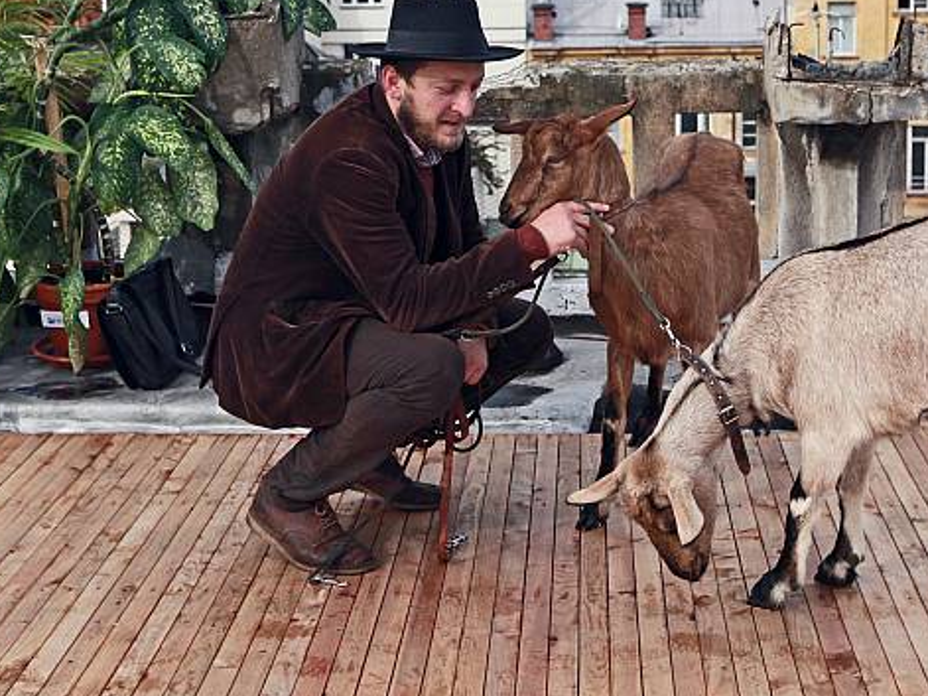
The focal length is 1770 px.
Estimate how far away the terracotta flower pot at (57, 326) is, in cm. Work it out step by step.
Edges: (89, 282), (89, 369)
Actual span ≈ 30.8 cm
Span in pixels = 369 - 282 = 87 px
Distance = focal length · actual span / span in pixels = 1770 · 30.8 / 87 = 626.6 cm
